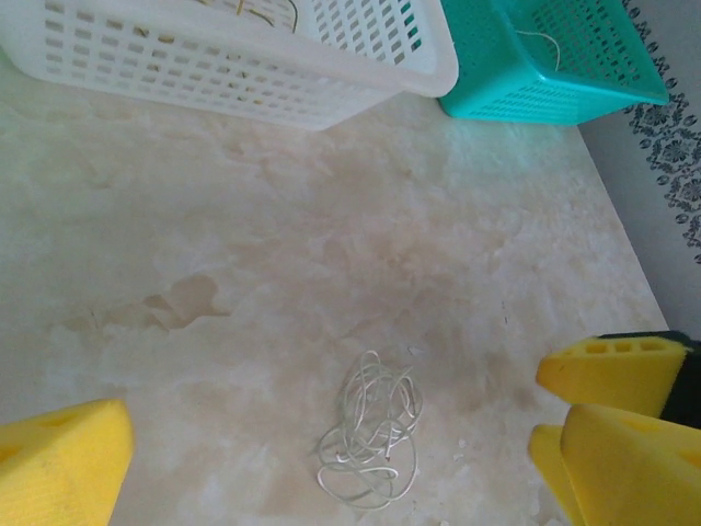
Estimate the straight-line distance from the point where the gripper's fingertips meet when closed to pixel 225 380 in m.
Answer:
0.153

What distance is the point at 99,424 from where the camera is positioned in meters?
0.083

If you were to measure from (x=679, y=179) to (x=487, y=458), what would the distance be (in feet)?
1.720

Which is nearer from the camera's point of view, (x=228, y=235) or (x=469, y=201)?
(x=228, y=235)

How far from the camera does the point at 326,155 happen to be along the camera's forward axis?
1.069 ft

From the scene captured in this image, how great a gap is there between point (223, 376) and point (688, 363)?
22.3 centimetres

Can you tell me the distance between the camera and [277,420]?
0.780 ft

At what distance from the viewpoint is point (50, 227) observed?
209mm

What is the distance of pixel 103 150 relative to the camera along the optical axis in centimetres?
23.6

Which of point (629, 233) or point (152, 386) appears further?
point (629, 233)

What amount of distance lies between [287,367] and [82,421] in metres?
0.175

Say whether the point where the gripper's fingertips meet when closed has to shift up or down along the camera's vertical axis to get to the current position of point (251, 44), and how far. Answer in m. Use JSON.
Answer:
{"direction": "up", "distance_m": 0.128}

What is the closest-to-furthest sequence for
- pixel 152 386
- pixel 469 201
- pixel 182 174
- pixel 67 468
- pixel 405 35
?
pixel 67 468, pixel 152 386, pixel 182 174, pixel 405 35, pixel 469 201

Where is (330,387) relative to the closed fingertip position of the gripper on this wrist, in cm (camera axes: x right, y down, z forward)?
(-0.9, 3.9, 16.8)

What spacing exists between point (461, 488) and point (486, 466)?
0.030 m

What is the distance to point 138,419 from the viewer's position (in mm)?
202

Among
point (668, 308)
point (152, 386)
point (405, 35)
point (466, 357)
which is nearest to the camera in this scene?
point (152, 386)

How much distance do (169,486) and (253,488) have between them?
0.042 m

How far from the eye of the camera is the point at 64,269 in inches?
8.12

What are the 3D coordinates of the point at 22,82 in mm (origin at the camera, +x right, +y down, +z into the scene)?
(-169, -97, 225)

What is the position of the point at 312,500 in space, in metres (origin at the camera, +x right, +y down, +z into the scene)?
(-0.017, 0.127, 0.233)

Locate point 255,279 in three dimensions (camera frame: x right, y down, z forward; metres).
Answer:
(-0.053, 0.008, 0.259)

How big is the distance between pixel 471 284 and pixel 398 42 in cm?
19.7

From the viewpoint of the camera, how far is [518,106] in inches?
17.07

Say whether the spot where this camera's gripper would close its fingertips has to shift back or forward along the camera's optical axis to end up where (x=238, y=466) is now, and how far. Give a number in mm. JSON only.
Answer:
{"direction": "forward", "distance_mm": 125}

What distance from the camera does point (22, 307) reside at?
0.630 feet

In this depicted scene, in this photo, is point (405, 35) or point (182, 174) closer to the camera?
point (182, 174)
